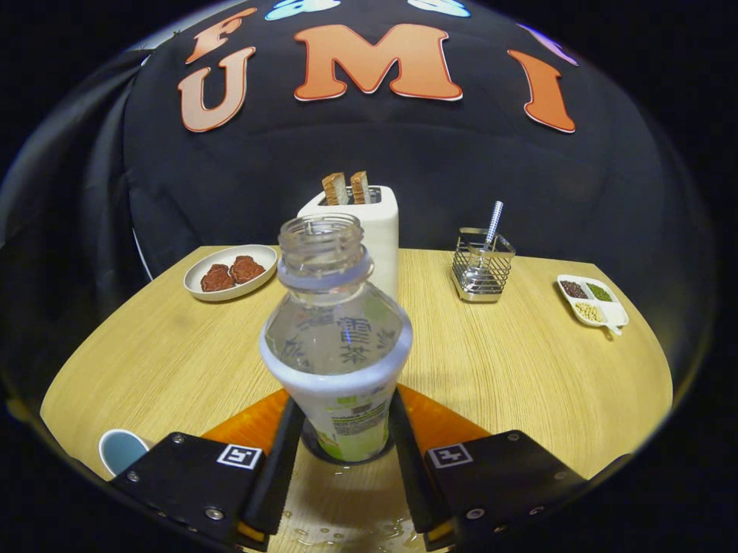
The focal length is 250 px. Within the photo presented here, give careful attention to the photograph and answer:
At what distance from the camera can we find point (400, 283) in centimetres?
42.1

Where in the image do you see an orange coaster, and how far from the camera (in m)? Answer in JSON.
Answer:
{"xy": [445, 422], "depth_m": 0.091}

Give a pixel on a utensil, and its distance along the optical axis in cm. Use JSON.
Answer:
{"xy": [481, 265], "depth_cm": 34.5}

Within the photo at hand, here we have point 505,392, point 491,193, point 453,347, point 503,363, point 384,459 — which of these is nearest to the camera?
point 384,459

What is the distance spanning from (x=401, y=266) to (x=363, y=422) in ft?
1.315

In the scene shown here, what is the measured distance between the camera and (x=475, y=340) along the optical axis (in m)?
0.282

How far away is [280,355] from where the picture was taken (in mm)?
82

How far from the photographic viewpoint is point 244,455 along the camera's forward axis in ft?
0.185

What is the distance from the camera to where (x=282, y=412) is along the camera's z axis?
0.099 meters

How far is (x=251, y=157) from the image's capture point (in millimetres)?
494

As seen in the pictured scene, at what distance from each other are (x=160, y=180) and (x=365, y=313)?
93.9 centimetres

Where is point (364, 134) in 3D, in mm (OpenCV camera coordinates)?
(-4, -325, 429)

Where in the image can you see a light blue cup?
[120, 450]

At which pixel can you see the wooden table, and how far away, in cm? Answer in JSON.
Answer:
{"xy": [526, 369], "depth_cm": 22.5}

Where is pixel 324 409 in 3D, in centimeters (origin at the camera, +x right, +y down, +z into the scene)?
(-1.7, 6.2, 8.8)

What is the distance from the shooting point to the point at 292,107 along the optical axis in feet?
1.341

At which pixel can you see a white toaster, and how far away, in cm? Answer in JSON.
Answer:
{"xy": [380, 223], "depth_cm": 25.4}

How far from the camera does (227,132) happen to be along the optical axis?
1.516 ft

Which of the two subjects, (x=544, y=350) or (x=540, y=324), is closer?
(x=544, y=350)

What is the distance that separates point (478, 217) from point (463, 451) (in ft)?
1.671

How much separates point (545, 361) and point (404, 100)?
0.541 m
